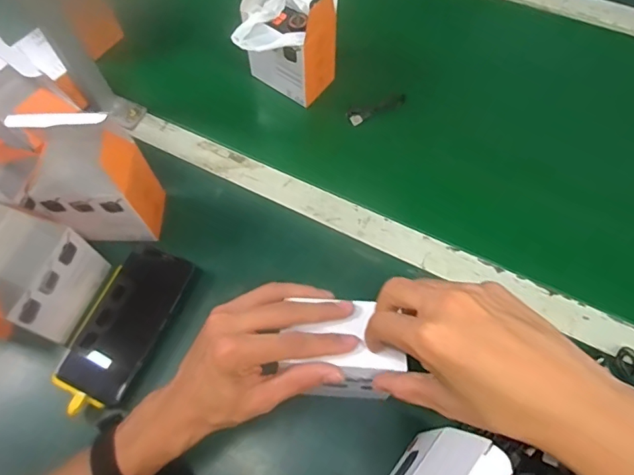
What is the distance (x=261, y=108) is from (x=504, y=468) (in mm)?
561

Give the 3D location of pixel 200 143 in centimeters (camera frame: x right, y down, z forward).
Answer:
(-14.6, -11.7, 59.0)

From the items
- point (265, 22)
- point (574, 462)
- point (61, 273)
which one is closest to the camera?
point (574, 462)

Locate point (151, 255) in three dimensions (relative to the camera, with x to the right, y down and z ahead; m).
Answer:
(-0.195, 0.021, 0.554)

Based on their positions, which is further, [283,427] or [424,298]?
[283,427]

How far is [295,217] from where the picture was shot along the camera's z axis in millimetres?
554

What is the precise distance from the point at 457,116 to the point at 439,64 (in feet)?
0.226

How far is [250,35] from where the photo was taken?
52.5 cm

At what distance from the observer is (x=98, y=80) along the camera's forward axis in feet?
1.933

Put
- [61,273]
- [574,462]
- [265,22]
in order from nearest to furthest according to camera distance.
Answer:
[574,462]
[61,273]
[265,22]

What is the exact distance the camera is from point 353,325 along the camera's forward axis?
1.238ft

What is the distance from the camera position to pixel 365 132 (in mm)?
669

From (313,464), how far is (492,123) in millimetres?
424

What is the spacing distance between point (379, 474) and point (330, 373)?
15.3 centimetres

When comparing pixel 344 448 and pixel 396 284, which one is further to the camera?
pixel 344 448

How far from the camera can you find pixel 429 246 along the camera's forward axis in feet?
1.766

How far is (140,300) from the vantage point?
560 mm

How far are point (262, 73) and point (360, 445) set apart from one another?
17.63 inches

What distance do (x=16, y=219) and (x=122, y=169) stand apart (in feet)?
0.373

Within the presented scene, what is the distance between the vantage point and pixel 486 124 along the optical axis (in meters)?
0.588

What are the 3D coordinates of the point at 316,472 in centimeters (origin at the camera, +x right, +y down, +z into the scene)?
(-0.2, 21.5, 45.2)

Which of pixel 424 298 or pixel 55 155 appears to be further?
pixel 55 155

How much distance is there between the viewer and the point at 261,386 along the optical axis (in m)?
0.356
